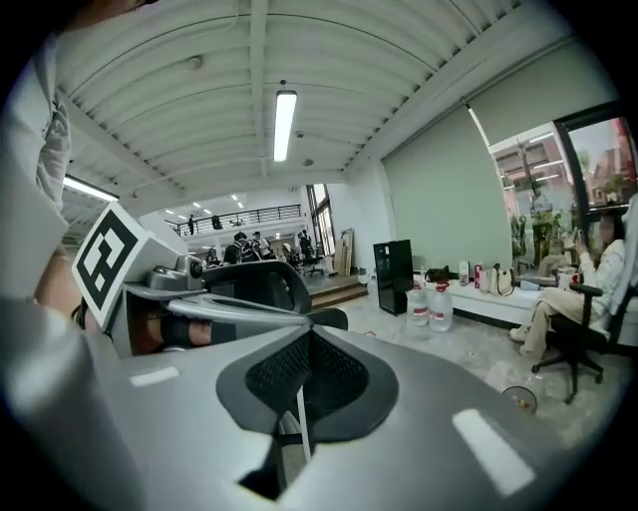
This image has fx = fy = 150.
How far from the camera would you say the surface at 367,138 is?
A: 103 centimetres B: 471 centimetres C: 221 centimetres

C

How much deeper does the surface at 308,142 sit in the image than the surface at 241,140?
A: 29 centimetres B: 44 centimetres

B

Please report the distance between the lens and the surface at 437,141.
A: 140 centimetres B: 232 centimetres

A

